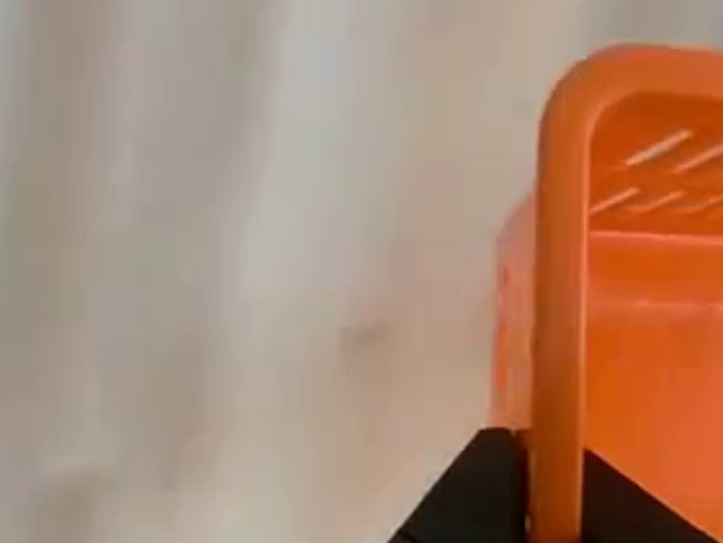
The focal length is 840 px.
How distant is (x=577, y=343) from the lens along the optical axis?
81mm

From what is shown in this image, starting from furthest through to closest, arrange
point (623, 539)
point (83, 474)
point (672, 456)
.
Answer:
point (83, 474) → point (672, 456) → point (623, 539)

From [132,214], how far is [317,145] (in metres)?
0.06

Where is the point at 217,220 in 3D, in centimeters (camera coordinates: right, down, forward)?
(-4.1, -1.4, 25.3)

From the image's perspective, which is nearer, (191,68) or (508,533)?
(508,533)

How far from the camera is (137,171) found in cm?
25.2

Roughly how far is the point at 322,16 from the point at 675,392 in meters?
0.16

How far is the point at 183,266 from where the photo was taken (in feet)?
0.82

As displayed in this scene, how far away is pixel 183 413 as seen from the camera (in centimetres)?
24.7

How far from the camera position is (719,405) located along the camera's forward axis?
17.1 centimetres

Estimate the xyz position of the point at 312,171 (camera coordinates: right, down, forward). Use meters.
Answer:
(-0.014, -0.029, 0.257)

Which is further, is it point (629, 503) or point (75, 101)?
point (75, 101)

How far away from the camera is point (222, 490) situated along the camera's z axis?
0.25 metres

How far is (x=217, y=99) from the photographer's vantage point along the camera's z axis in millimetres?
256

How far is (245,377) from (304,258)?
39mm

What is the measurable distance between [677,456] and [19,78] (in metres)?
0.20

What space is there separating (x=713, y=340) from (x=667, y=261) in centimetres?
2.0

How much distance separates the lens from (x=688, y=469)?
16.9 cm

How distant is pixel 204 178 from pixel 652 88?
183 millimetres

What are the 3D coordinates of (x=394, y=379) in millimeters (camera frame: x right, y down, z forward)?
(11, 33, 254)

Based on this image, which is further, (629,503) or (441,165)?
(441,165)

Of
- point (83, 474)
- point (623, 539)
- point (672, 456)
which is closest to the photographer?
point (623, 539)

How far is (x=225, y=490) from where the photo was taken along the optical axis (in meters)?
0.25
